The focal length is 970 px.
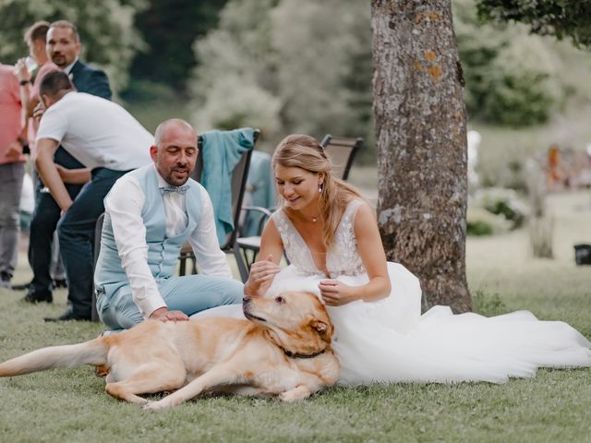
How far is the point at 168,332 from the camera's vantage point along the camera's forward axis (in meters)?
4.16

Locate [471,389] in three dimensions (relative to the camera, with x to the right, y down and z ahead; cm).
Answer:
(77, 74, 427)

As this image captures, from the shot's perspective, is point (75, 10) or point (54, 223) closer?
point (54, 223)

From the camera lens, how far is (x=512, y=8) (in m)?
7.40

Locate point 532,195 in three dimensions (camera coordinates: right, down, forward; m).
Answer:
(3.14, -0.35, 12.89)

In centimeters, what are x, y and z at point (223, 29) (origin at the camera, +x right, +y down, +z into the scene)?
(-296, -797, 4028)

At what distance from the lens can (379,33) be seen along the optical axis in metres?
5.92

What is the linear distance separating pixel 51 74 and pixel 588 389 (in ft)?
13.5

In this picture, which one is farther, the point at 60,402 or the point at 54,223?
the point at 54,223

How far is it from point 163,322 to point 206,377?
1.23 feet

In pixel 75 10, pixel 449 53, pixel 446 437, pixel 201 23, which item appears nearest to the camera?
pixel 446 437

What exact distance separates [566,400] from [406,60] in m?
2.53

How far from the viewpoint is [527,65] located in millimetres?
32531

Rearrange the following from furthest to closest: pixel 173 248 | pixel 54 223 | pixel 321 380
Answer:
1. pixel 54 223
2. pixel 173 248
3. pixel 321 380

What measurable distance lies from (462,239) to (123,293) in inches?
87.0

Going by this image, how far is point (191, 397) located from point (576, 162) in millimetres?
23634

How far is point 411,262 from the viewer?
590cm

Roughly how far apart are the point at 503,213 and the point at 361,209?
513 inches

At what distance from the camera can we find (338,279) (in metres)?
4.63

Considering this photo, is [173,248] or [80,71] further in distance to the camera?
[80,71]

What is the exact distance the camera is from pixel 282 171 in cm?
446

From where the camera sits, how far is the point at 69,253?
636cm

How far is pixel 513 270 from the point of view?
399 inches
